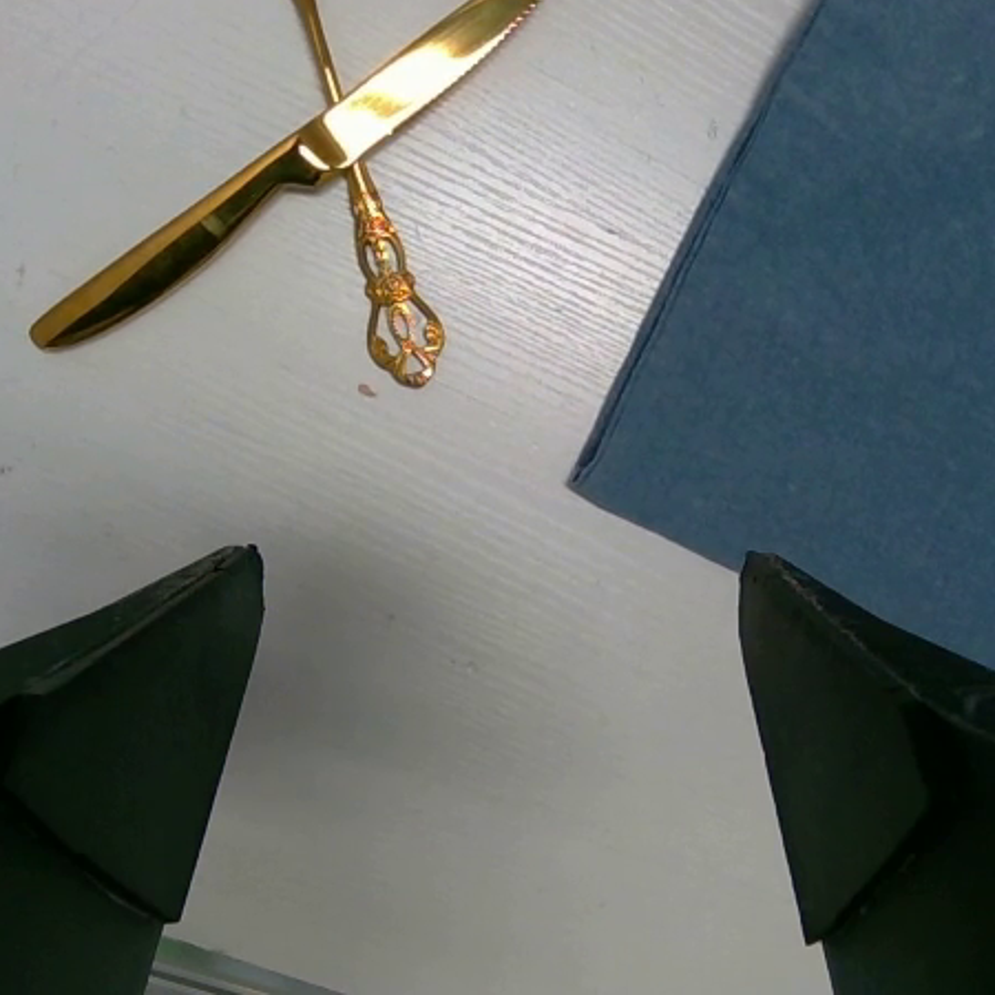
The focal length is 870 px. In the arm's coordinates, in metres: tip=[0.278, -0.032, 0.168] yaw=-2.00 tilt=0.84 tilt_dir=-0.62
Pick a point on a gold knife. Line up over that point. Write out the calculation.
Gold knife: at (312, 144)
Where the gripper would land: (424, 491)
Error right in the image ≈ -0.036 m
Error up in the image ≈ 0.114 m
Image right, in the arm's axes = (cos(yaw), sin(yaw)) = (cos(-2.00), sin(-2.00)) = (-0.416, -0.909)
Image up, in the arm's axes = (-sin(yaw), cos(yaw)) = (0.909, -0.416)
Move = error right · image right + error up · image up = -0.036 · (-0.416, -0.909) + 0.114 · (0.909, -0.416) = (0.119, -0.015) m
Target = tip + move = (0.278, -0.032) + (0.119, -0.015) = (0.397, -0.047) m
Length of the move = √(0.119² + (-0.015)²) = 0.120 m
Lined up to begin with (within 0.02 m)? 0.120 ≥ 0.02, so no
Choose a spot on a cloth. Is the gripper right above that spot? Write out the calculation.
Cloth: at (943, 310)
Where the gripper would land: (424, 491)
Error right in the image ≈ 0.193 m
Error up in the image ≈ 0.065 m
Image right, in the arm's axes = (cos(yaw), sin(yaw)) = (cos(-2.00), sin(-2.00)) = (-0.416, -0.909)
Image up, in the arm's axes = (-sin(yaw), cos(yaw)) = (0.909, -0.416)
Move = error right · image right + error up · image up = 0.193 · (-0.416, -0.909) + 0.065 · (0.909, -0.416) = (-0.021, -0.202) m
Target = tip + move = (0.278, -0.032) + (-0.021, -0.202) = (0.257, -0.234) m
Length of the move = √((-0.021)² + (-0.202)²) = 0.203 m
Lined up (within 0.02 m)? 0.203 ≥ 0.02, so no
